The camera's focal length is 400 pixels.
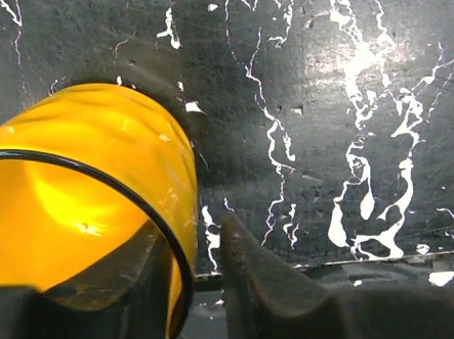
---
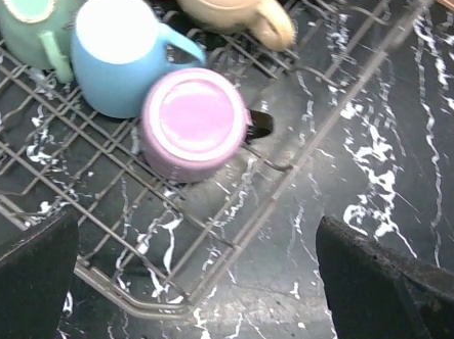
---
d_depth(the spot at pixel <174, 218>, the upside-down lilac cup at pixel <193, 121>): 86 millimetres
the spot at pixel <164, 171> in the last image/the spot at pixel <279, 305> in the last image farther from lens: the spot at pixel <279, 305> in the last image
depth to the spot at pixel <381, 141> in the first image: 189 millimetres
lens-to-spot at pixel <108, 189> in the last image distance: 383 millimetres
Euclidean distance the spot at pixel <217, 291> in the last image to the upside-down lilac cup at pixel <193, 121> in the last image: 180 millimetres
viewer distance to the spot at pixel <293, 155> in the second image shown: 421 millimetres
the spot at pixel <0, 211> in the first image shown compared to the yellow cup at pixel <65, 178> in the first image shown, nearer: the spot at pixel <0, 211> in the first image shown
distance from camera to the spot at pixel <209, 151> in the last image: 308 millimetres
